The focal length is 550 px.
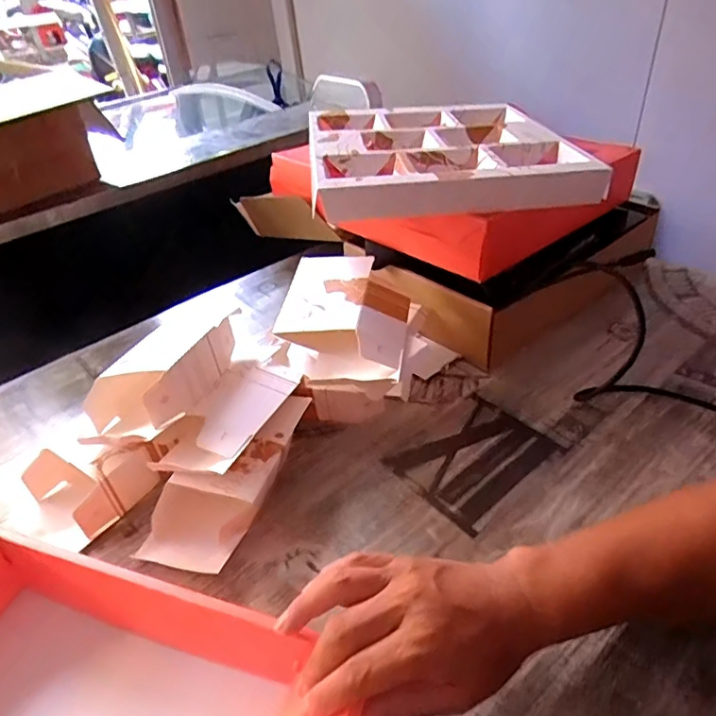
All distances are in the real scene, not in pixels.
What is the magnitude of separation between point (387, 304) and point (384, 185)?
0.117m

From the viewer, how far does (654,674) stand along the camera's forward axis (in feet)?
1.235

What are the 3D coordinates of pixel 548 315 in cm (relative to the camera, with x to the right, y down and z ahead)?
(25.6, -5.7, 74.3)

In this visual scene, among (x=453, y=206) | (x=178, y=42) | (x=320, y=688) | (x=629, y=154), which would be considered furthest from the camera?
(x=178, y=42)

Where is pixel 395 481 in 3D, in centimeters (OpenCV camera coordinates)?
(3.6, 11.9, 53.2)

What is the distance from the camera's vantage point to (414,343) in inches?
21.46

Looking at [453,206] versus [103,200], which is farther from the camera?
[103,200]

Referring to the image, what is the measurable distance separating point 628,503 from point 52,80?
0.992 meters

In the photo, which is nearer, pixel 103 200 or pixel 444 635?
pixel 444 635

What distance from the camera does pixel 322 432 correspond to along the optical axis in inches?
23.02

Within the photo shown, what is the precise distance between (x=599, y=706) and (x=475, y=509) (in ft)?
0.553

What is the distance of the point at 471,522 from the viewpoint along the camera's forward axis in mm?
485

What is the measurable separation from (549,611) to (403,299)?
0.324 m

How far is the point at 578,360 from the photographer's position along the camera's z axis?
0.657 m

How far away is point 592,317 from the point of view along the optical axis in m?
0.710

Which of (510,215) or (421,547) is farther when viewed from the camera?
(510,215)

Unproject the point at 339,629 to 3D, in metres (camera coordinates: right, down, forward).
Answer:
(-0.011, 0.161, 0.328)

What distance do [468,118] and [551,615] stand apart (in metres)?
0.685

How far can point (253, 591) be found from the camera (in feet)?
1.479

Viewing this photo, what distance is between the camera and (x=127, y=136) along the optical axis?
7.565 feet

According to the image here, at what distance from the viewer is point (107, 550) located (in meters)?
0.494

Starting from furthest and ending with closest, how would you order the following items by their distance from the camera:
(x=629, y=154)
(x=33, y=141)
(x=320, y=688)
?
(x=33, y=141) → (x=629, y=154) → (x=320, y=688)

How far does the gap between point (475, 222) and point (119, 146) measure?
230.5 cm
